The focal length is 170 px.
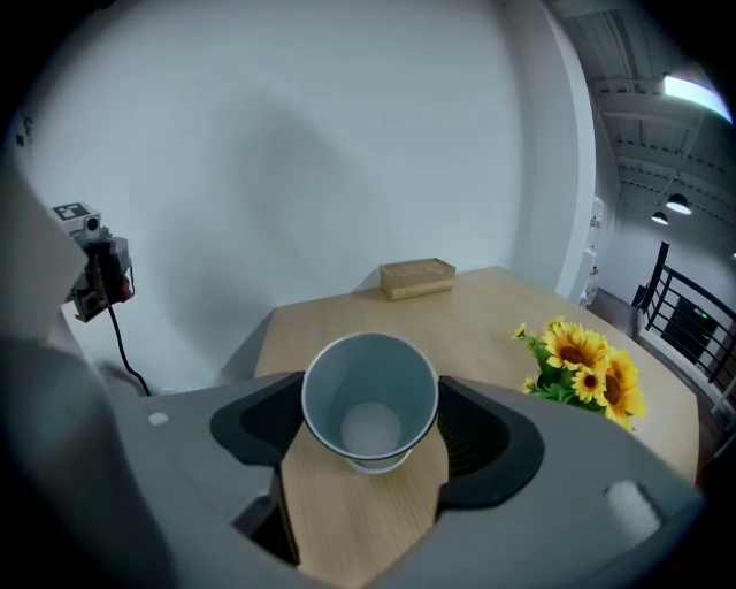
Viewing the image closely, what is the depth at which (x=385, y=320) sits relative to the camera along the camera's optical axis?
17.52 inches

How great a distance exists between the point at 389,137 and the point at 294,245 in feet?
1.389

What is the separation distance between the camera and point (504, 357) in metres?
0.301

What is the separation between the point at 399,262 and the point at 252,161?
1.756ft

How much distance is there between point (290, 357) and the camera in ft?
1.130

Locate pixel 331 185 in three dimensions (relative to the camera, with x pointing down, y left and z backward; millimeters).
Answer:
(-296, 106, -429)

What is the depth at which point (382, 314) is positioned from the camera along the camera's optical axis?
1.536ft

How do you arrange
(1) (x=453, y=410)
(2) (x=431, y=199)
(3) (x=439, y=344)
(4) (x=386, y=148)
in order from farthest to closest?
(2) (x=431, y=199) > (4) (x=386, y=148) > (3) (x=439, y=344) > (1) (x=453, y=410)

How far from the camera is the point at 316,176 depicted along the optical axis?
1.336 feet

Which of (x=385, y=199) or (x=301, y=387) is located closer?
(x=301, y=387)

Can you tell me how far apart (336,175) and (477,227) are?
579 millimetres

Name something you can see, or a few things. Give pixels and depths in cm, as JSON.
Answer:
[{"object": "held cup", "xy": [372, 396], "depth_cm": 11.1}]

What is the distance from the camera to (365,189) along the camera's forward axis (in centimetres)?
45.9

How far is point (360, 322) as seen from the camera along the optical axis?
1.454 ft

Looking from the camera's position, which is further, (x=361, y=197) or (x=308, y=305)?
(x=308, y=305)

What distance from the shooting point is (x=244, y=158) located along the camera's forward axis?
325mm

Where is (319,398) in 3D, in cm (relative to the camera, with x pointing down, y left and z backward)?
(6.0, 2.9, -8.8)

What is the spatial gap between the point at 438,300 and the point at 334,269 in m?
0.339
